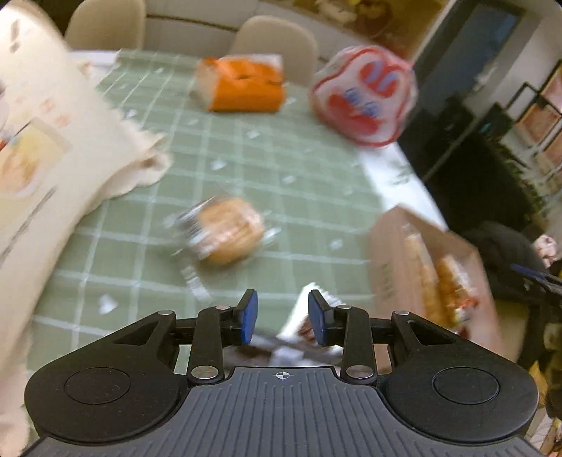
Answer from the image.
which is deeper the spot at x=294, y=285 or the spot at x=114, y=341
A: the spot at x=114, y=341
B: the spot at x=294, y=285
B
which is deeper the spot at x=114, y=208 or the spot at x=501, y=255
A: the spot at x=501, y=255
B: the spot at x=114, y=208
A
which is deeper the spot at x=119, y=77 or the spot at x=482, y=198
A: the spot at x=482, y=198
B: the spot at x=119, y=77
A
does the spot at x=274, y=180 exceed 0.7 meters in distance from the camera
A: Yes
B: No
B
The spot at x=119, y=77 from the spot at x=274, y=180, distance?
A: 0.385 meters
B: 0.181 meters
A
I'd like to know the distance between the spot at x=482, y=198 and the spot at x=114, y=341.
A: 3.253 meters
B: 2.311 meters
B
